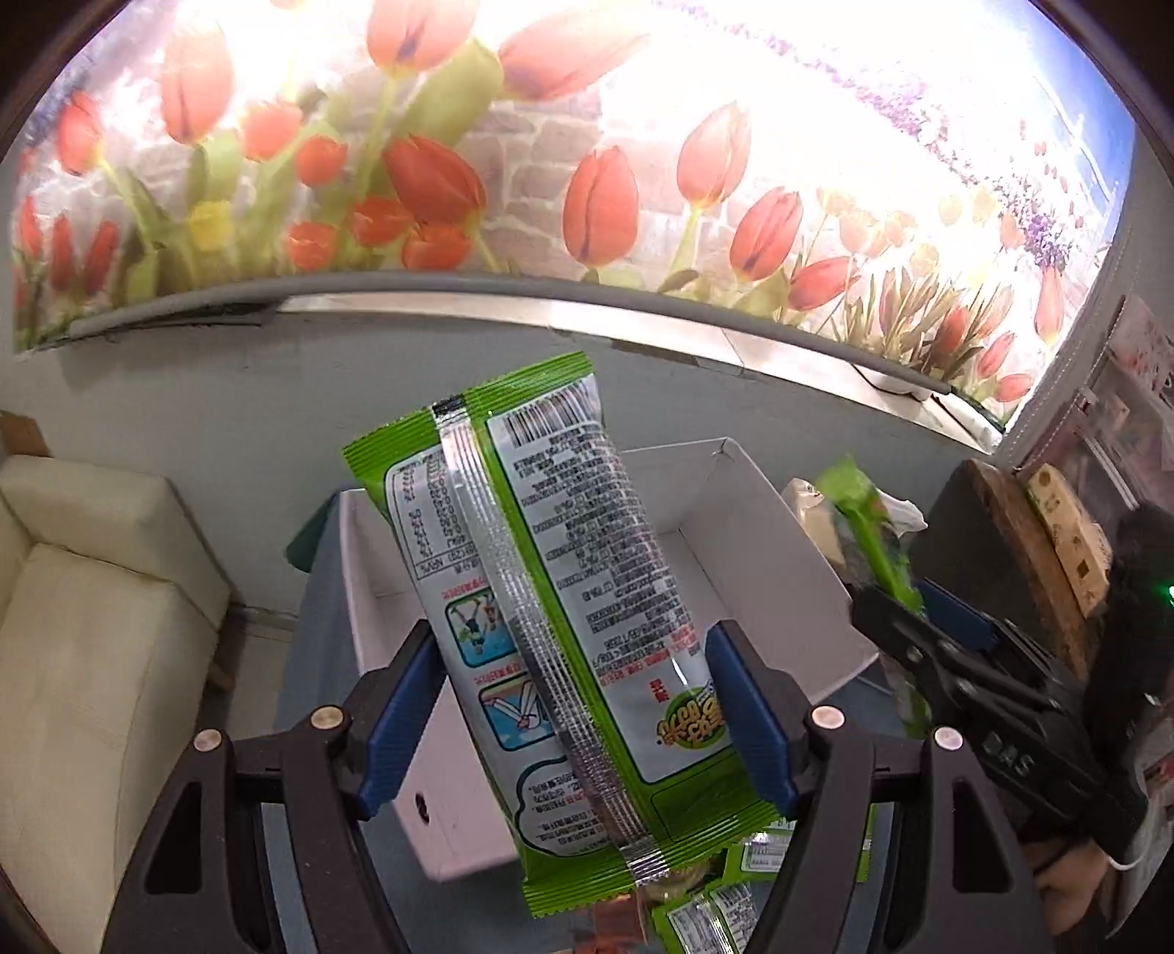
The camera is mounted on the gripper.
> From what you can see, is the long green packet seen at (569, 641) narrow enough to fit between fingers opened to 10cm?
A: No B: Yes
B: Yes
> Moving the white box seen at (739, 555) so it sits at the long green packet: farther from the camera, or closer to the camera?
A: farther B: closer
B: closer
